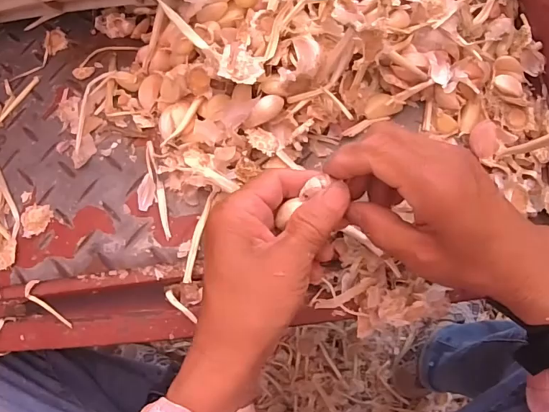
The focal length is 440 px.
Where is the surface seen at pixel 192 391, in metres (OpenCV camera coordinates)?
(-0.042, 0.095, 0.209)

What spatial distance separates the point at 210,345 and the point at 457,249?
0.437 ft

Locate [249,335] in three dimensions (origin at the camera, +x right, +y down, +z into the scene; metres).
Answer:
(-0.012, 0.063, 0.209)

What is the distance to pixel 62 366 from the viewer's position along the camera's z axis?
392 millimetres

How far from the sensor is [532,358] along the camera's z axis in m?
0.221

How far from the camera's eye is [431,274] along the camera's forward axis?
0.723 feet

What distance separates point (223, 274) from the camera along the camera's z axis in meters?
0.216

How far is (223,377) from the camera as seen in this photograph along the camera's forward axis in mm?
208

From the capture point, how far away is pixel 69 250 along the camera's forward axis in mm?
311

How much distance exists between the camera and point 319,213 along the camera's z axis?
0.763 ft

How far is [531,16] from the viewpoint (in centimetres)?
30.2

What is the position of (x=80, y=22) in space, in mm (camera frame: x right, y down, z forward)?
(-183, -182, 372)

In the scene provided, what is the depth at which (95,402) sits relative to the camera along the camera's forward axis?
1.270ft
